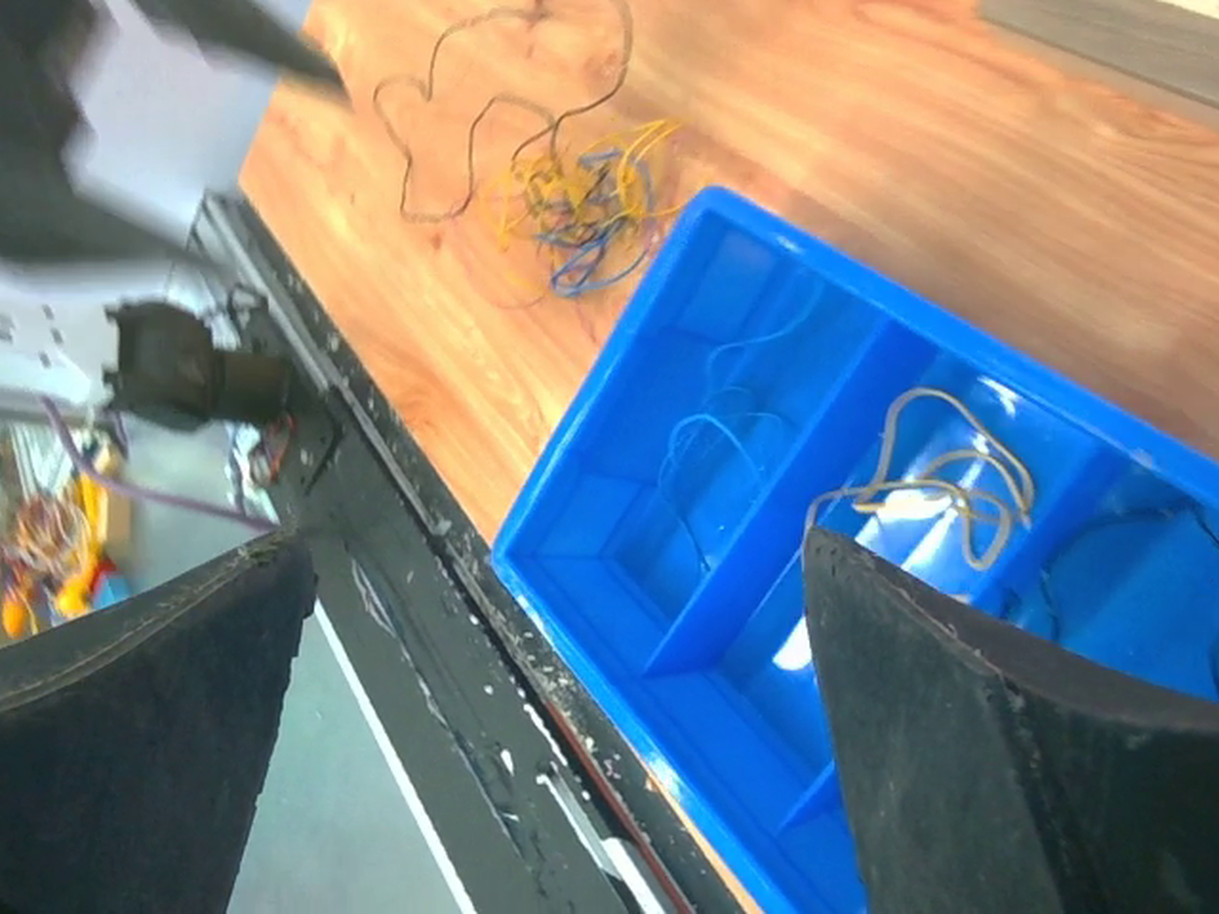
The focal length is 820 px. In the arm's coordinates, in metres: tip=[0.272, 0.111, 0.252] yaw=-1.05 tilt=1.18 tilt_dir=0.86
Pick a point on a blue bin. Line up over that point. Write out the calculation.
Blue bin: pixel (1168, 570)
Where the gripper would land: (945, 576)
Error right in the image ≈ 0.076 m
Error up in the image ≈ -0.001 m
Image right, in the arm's axes = (cos(yaw), sin(yaw)) = (cos(-1.05), sin(-1.05)) = (0.498, -0.867)
Image up, in the arm's axes = (-sin(yaw), cos(yaw)) = (0.867, 0.498)
Move = error right * image right + error up * image up = 0.076 * (0.498, -0.867) + (-0.001) * (0.867, 0.498) = (0.037, -0.066) m
New position = tip + move = (0.272, 0.111) + (0.037, -0.066) = (0.309, 0.045) m
Distance to move = sqrt(0.037^2 + (-0.066)^2) = 0.076 m
Lined up already (within 0.02 m)? 0.076 >= 0.02, so no
